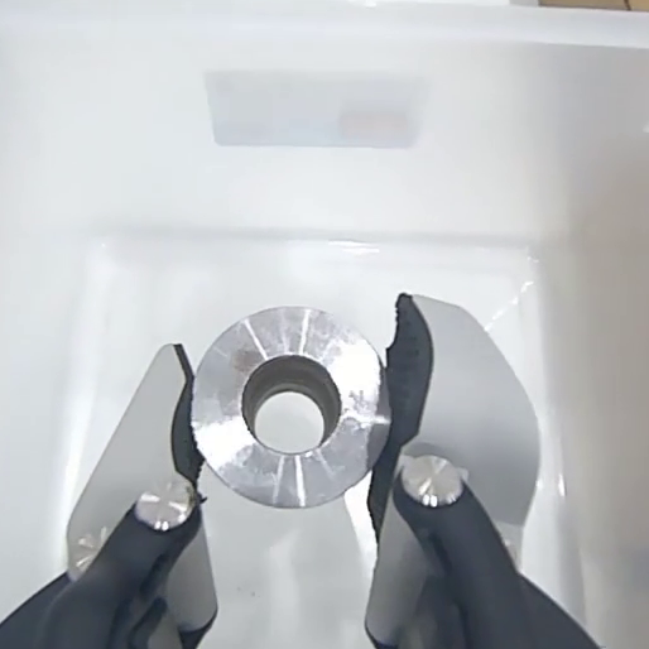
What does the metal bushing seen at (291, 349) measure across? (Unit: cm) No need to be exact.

4 cm

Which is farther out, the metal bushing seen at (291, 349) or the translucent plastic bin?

the translucent plastic bin

